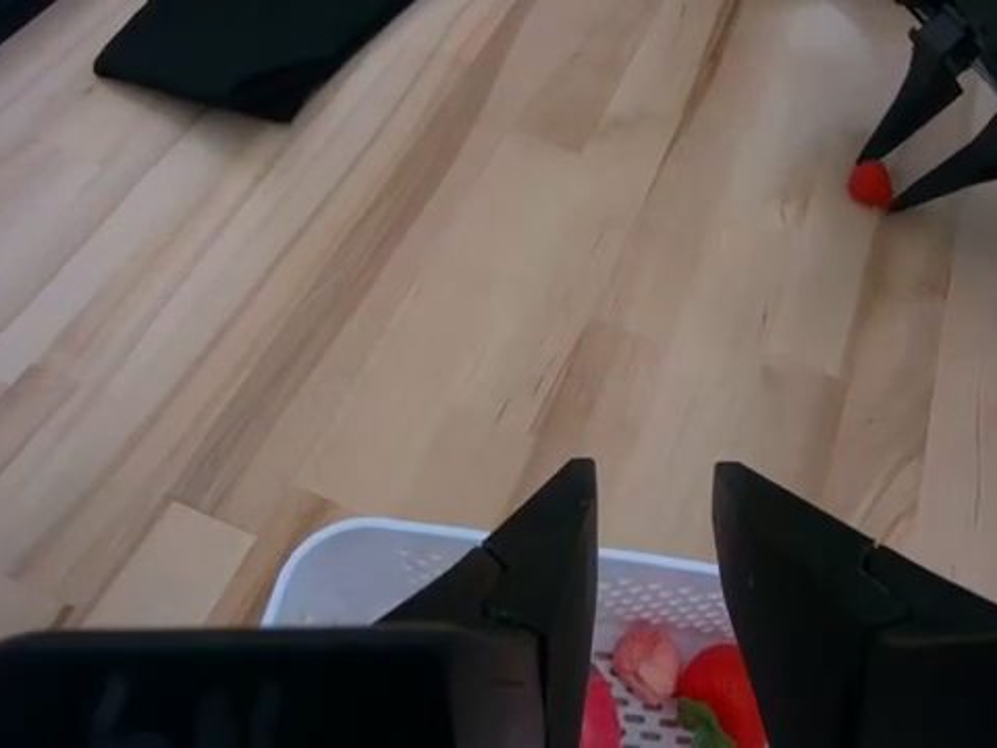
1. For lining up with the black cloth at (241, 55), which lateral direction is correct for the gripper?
left
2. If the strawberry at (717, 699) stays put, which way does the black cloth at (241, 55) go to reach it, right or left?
right
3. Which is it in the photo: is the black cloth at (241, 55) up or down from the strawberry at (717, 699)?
up
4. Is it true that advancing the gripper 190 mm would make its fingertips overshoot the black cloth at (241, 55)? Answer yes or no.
No
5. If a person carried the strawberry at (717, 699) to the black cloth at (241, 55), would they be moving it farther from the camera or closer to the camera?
farther
